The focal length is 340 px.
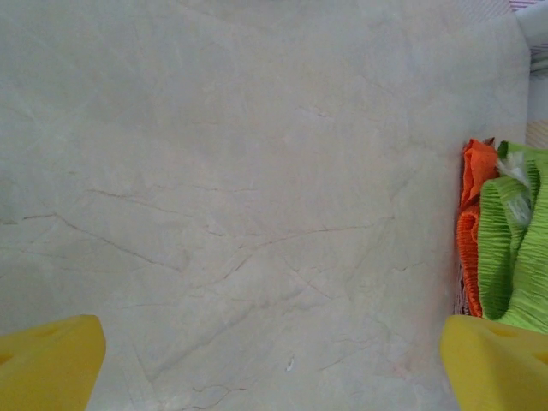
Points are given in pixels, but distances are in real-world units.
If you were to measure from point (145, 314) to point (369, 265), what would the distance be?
18.6 centimetres

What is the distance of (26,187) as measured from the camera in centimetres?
12.2

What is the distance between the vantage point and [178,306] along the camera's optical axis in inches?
6.40

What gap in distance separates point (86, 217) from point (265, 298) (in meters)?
0.109

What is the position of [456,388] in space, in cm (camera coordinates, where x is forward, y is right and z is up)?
(8.8, 5.0, -4.8)

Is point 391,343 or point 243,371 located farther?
point 391,343

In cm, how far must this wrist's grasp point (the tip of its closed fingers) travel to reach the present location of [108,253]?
8.5

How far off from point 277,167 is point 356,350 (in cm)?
16.4

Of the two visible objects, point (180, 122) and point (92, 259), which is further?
point (180, 122)

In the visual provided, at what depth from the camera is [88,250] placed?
5.35 inches

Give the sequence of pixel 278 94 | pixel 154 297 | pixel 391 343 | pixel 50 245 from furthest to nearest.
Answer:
pixel 391 343
pixel 278 94
pixel 154 297
pixel 50 245

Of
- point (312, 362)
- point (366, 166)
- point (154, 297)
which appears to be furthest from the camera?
point (366, 166)

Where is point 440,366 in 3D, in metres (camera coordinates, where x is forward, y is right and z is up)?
(0.381, 0.196, -0.183)

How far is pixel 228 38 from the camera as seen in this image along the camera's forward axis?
0.591 feet

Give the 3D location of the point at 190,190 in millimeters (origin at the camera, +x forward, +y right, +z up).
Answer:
(166, -39, 8)

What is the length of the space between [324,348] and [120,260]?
0.160 m

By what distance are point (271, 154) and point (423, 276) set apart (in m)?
0.238

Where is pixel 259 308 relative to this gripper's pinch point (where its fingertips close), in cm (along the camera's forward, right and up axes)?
(10.5, -0.6, -2.5)

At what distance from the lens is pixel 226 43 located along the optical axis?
0.179 metres

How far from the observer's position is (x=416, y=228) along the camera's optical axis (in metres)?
0.334

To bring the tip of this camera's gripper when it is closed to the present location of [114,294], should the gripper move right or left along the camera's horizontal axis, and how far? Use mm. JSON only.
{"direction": "left", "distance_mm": 67}

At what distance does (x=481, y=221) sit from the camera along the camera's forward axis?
0.379 metres

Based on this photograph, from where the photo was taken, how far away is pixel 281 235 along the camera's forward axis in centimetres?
20.9

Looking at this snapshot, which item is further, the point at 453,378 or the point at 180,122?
the point at 180,122

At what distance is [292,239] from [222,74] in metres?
0.106

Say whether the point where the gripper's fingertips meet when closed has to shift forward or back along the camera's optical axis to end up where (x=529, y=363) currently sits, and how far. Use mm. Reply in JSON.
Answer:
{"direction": "back", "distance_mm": 28}

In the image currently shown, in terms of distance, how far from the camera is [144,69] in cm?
15.0
